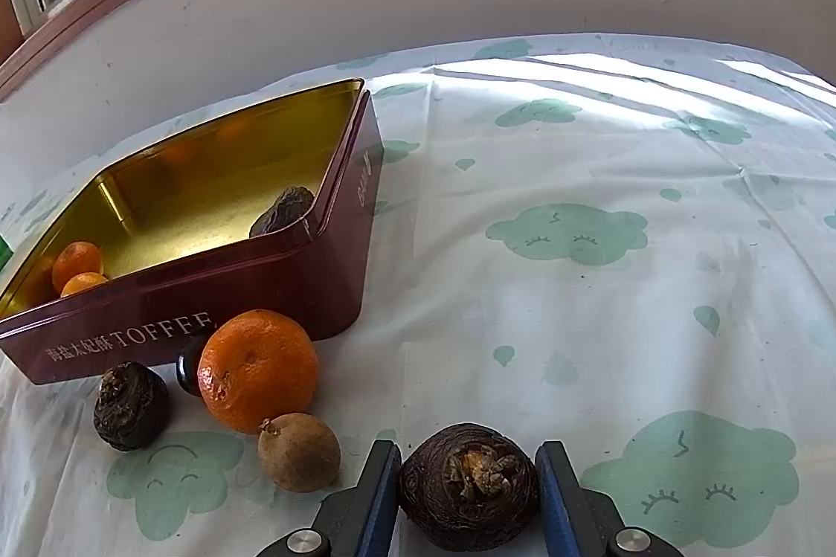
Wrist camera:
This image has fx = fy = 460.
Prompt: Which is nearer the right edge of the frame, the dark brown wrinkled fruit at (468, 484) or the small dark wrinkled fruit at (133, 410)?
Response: the dark brown wrinkled fruit

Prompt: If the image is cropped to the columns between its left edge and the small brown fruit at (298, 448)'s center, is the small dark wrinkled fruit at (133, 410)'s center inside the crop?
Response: yes

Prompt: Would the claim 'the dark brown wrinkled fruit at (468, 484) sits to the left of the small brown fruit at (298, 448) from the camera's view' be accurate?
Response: no

